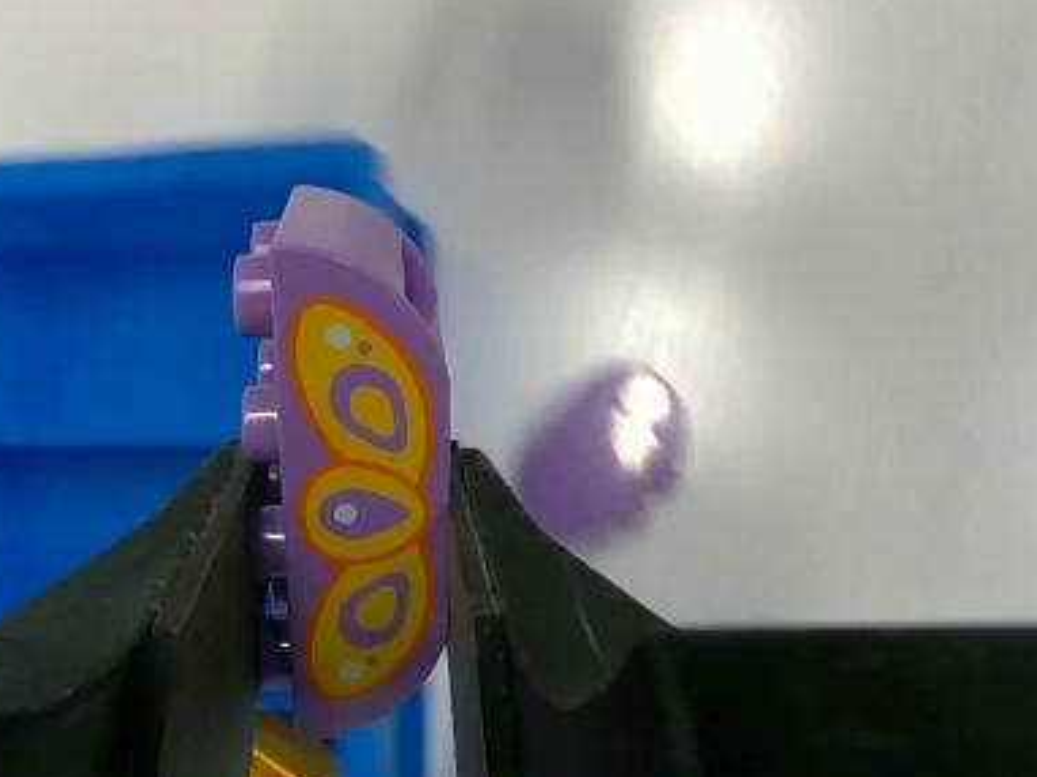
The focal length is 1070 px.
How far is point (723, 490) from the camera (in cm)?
35.5
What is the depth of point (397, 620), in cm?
12.7
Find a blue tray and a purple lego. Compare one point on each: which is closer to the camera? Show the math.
Blue tray: pixel (42, 362), depth ≈ 41.8 cm
Purple lego: pixel (329, 283), depth ≈ 11.5 cm
Depths: 11.5 < 41.8
Answer: purple lego
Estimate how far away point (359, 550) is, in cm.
12.3
